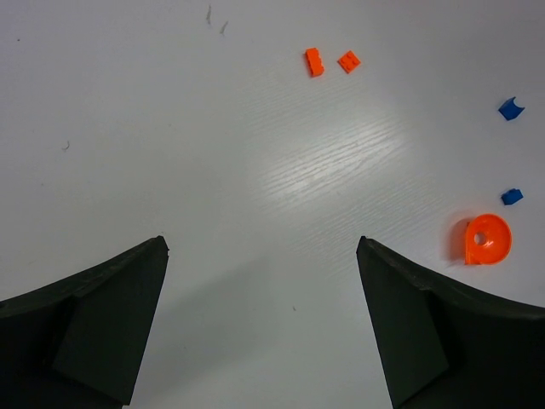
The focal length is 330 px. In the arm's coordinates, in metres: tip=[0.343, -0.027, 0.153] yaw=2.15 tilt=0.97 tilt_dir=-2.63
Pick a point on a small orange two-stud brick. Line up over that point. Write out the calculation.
Small orange two-stud brick: at (349, 61)
Spot straight below the gripper: (251, 241)
Gap right in the image ~ 0.092 m
Gap up in the image ~ 0.168 m
Image right, in the arm's axes = (cos(yaw), sin(yaw)) = (cos(2.15), sin(2.15)) = (-0.547, 0.837)
Image up, in the arm's axes = (-sin(yaw), cos(yaw)) = (-0.837, -0.547)
Move = gap right * image right + gap up * image up = 0.092 * (-0.547, 0.837) + 0.168 * (-0.837, -0.547) = (-0.191, -0.015) m
New position = tip + move = (0.343, -0.027) + (-0.191, -0.015) = (0.152, -0.042) m
Length of the move = sqrt((-0.191)**2 + (-0.015)**2) = 0.192 m
Lined up already (within 0.02 m)? 0.192 >= 0.02, so no
